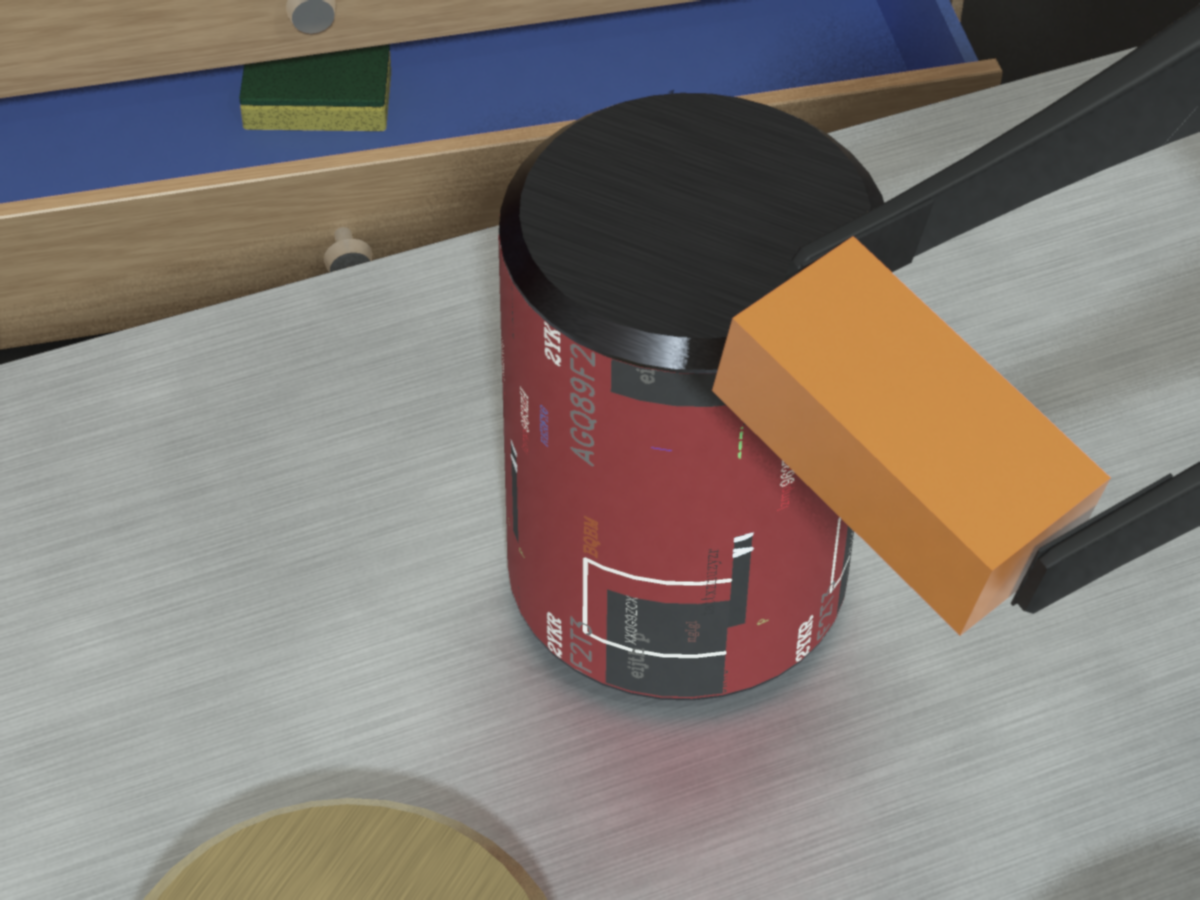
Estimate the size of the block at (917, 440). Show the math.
Real span ≈ 5.5 cm
Opposite edges: (769, 293), (1034, 555)
Span in pixels = sqrt((1034 - 769)^2 + (555 - 293)^2) = 373 px
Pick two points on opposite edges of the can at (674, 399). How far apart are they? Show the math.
Real span ≈ 12.6 cm
Opposite edges: (647, 696), (702, 93)
Span in pixels = sqrt((702 - 647)^2 + (696 - 93)^2) = 606 px
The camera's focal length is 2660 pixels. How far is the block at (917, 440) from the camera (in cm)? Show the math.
Distance from the camera = focal length * real span / span in pixels = 2660 * 5.5 / 373 = 39.2 cm
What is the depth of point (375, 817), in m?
0.498
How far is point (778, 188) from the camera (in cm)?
50.2
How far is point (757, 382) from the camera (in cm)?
39.6
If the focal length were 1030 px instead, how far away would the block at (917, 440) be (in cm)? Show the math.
Distance from the camera = focal length * real span / span in pixels = 1030 * 5.5 / 373 = 15.2 cm
